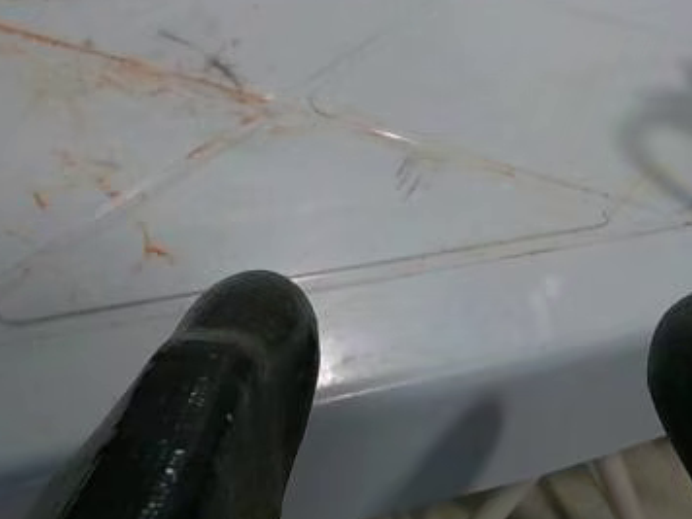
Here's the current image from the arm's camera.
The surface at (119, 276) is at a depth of 149 millimetres.
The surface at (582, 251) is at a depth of 162 millimetres.
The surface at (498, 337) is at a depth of 144 millimetres.
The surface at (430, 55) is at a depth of 226 millimetres.
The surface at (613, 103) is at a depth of 210 millimetres.
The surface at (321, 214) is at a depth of 167 millimetres.
